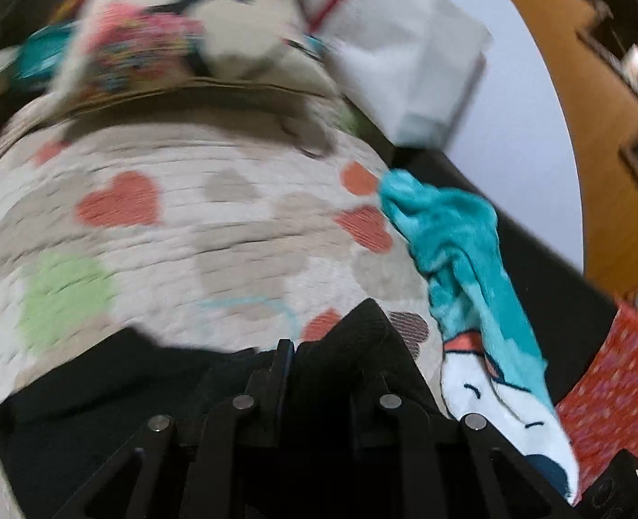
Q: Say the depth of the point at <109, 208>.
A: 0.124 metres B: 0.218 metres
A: B
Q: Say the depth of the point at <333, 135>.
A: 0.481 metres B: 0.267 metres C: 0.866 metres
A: A
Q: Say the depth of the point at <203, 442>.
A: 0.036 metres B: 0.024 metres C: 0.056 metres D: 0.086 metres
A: C
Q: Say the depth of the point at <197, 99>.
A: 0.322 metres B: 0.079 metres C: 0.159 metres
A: A
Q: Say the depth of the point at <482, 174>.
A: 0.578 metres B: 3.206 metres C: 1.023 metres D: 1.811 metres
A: A
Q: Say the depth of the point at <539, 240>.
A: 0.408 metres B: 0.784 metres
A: A
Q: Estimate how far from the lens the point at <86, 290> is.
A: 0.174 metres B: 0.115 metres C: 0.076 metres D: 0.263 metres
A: A
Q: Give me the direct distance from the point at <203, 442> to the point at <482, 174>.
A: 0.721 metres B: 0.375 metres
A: A
